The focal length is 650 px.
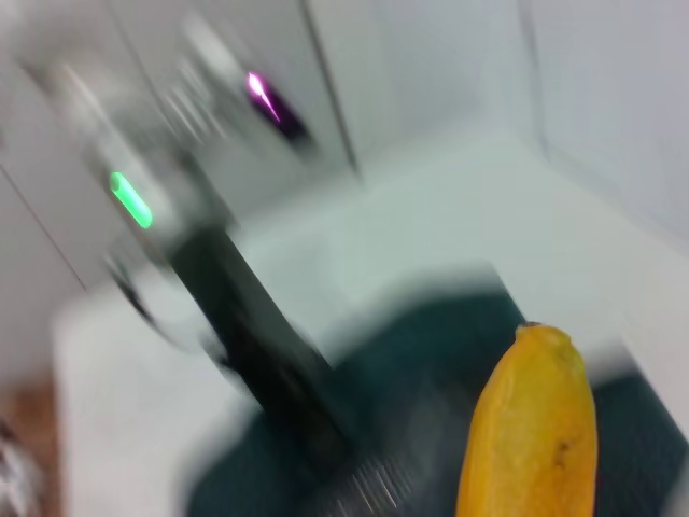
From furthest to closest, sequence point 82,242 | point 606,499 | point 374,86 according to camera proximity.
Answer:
1. point 82,242
2. point 374,86
3. point 606,499

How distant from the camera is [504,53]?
0.72 metres

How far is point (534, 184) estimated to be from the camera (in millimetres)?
772

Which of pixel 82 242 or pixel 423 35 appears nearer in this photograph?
pixel 423 35

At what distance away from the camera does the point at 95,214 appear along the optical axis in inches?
60.55

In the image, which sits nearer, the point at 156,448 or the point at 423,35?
the point at 156,448

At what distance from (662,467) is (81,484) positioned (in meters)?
0.50

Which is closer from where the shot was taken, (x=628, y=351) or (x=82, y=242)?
(x=628, y=351)

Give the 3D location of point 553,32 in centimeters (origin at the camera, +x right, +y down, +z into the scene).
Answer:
(19.2, -21.7, 62.5)

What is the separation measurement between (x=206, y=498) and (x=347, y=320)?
0.23 m

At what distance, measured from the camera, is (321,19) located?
4.322ft

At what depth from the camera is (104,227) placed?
156.1 cm

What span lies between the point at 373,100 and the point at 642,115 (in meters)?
0.74

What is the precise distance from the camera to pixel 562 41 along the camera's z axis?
0.62 metres

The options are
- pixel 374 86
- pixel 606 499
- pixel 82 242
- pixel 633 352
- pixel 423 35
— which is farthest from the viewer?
pixel 82 242

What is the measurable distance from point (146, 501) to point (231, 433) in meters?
0.09

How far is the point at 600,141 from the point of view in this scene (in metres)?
0.64

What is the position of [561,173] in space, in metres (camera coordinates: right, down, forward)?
(0.234, -0.098, 0.733)

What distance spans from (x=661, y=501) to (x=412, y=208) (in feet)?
1.51

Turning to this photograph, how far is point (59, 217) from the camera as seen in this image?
4.994ft

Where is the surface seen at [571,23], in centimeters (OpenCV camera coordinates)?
(19.9, -21.6, 59.7)

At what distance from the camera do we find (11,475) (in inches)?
66.59

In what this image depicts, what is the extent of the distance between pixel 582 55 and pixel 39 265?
1.39 metres
